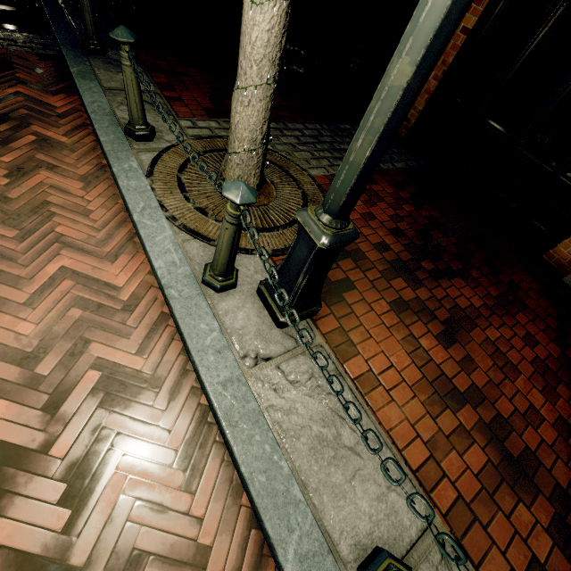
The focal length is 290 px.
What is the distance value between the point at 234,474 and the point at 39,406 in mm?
1121

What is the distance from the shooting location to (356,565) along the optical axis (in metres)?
1.42

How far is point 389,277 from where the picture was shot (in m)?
2.81

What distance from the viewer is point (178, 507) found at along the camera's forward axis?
57.6 inches

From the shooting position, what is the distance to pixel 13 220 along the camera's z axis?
2154 millimetres

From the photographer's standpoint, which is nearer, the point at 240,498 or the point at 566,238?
the point at 240,498

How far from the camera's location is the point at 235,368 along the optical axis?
5.95ft

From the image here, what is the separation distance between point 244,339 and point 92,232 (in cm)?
153

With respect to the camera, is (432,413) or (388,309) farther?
(388,309)

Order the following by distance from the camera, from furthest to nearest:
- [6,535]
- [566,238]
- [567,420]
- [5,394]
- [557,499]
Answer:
[566,238]
[567,420]
[557,499]
[5,394]
[6,535]

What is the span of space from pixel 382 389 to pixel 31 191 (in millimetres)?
3199

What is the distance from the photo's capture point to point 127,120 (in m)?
3.07

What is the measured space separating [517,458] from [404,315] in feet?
4.13

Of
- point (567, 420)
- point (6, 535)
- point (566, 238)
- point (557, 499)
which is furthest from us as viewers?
point (566, 238)

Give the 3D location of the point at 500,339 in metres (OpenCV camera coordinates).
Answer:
(2.07, 0.52, 2.75)

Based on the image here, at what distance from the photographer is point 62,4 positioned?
4.36m

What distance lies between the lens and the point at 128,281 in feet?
6.97

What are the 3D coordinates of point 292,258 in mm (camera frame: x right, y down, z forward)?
(42, -173, 1812)

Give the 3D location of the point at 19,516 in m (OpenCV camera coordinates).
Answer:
(-1.21, 1.04, 1.29)

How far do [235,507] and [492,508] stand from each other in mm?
1615

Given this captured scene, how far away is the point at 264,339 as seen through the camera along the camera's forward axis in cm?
200

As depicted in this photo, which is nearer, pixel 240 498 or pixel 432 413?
pixel 240 498

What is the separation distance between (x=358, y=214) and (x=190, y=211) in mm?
1869
